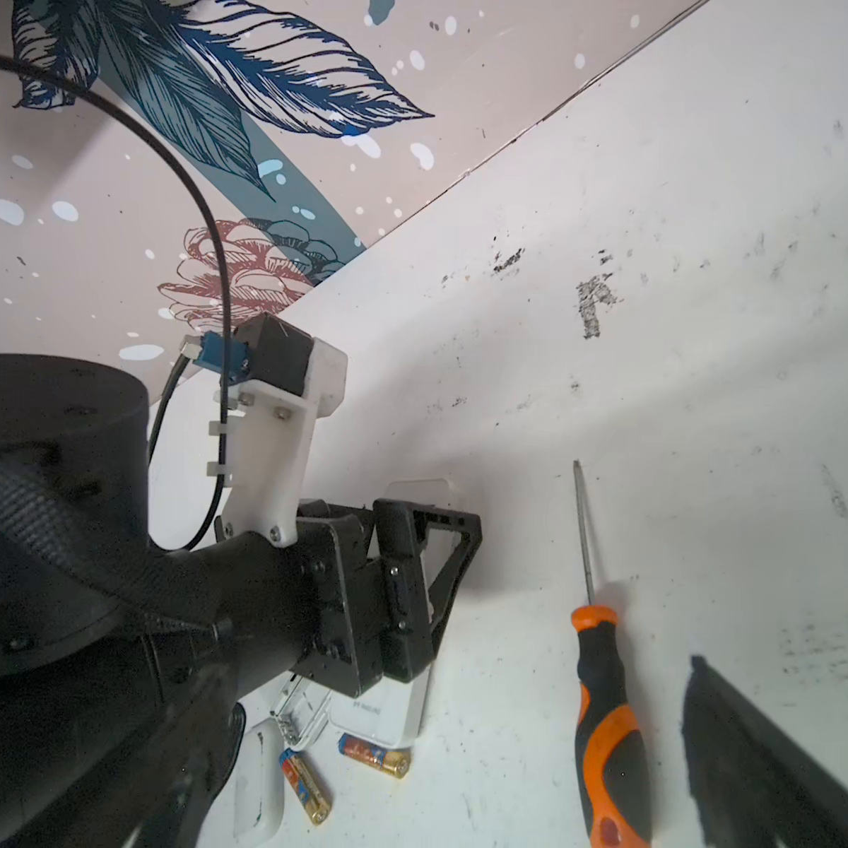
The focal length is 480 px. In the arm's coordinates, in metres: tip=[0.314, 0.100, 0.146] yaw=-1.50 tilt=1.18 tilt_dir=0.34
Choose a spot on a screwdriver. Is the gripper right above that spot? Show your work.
Screwdriver: pixel (608, 743)
Where the gripper would land: (628, 733)
Offset right in the image ≈ -0.007 m
Offset up in the image ≈ -0.002 m
Image right, in the arm's axes = (cos(yaw), sin(yaw)) = (cos(-1.50), sin(-1.50)) = (0.071, -0.997)
Image up, in the arm's axes = (-sin(yaw), cos(yaw)) = (0.997, 0.071)
Move = offset right · image right + offset up · image up = -0.007 · (0.071, -0.997) + (-0.002) · (0.997, 0.071) = (-0.002, 0.007) m
Target = tip + move = (0.314, 0.100) + (-0.002, 0.007) = (0.312, 0.107) m
Length of the move = √((-0.002)² + 0.007²) = 0.007 m
Lined up (within 0.02 m)? 0.007 < 0.02, so yes
